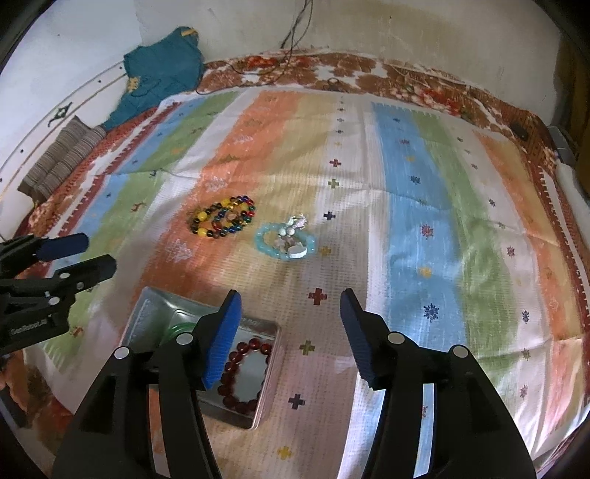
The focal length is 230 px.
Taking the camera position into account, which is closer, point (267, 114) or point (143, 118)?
point (267, 114)

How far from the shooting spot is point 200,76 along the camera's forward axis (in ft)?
2.231

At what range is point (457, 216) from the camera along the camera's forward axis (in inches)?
11.53

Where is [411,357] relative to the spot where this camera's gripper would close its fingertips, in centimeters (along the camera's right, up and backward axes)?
(4.0, -0.4, 6.5)

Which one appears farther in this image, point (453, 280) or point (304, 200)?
point (304, 200)

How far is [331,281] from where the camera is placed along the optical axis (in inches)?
9.79

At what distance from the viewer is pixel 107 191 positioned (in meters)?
0.370

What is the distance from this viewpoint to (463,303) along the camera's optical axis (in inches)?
8.71

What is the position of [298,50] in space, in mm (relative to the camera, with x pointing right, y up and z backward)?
(17, 784, -689)

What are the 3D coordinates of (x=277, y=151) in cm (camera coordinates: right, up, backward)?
(-3.0, 16.1, -38.6)

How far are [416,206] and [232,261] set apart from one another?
0.888ft

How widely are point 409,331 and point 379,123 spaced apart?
1.459ft

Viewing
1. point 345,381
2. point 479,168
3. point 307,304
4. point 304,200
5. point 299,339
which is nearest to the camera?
point 345,381

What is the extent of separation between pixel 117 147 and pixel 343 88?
2.369ft

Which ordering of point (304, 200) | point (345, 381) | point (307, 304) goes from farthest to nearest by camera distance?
point (304, 200), point (307, 304), point (345, 381)

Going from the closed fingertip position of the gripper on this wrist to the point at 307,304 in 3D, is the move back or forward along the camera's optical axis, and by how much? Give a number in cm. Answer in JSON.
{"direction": "forward", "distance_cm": 10.8}

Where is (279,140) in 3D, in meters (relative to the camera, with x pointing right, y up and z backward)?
(-0.028, 0.195, -0.408)

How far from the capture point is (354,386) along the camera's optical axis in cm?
17.2

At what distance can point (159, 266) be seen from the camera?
26.4 cm

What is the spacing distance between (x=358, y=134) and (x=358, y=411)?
1.496ft

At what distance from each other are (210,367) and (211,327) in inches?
0.80

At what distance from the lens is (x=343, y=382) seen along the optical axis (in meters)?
0.178

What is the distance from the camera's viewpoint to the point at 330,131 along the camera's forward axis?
0.419 metres

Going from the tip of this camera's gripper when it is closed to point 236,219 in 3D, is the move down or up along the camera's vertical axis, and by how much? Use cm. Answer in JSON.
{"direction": "up", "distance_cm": 6.7}

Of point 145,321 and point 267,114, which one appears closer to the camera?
point 145,321

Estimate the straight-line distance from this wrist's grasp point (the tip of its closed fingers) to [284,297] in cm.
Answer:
11.9

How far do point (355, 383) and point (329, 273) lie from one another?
12.5 centimetres
